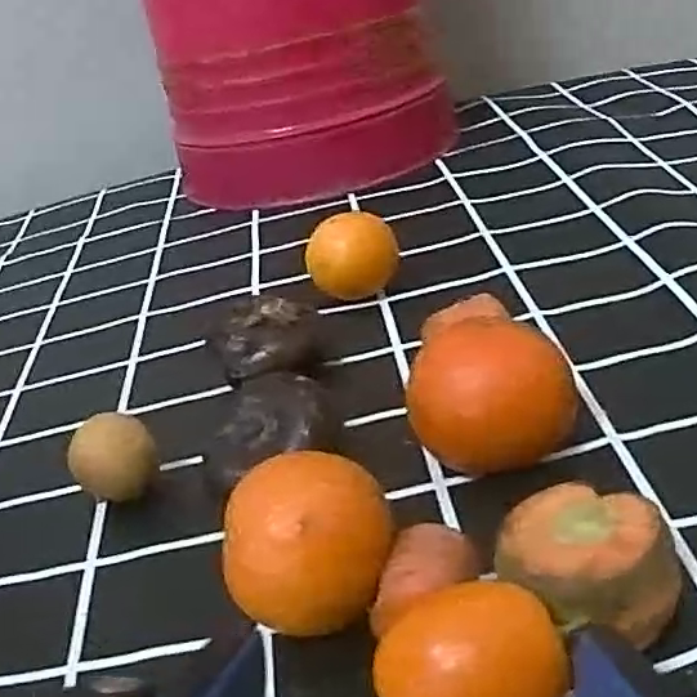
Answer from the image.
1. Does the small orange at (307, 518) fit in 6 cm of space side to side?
Yes.
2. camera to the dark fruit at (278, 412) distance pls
23.9 cm.
